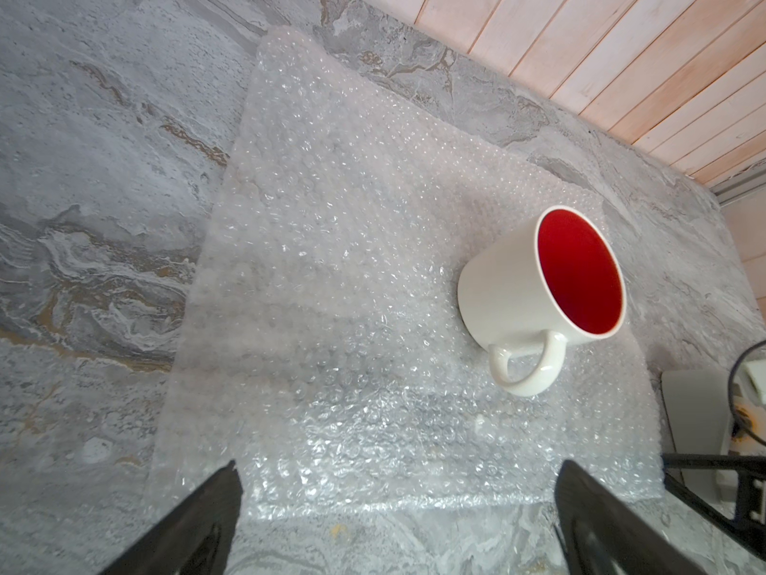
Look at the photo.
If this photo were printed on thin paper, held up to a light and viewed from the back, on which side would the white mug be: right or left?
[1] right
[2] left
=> [2] left
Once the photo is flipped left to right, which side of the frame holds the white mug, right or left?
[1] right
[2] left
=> [2] left
